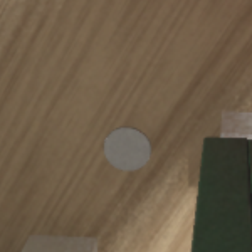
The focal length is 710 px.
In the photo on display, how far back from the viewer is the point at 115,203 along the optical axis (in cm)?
34.3

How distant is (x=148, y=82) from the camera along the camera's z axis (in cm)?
31.6

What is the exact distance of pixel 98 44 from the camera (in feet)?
1.024

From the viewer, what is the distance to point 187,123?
32.1cm
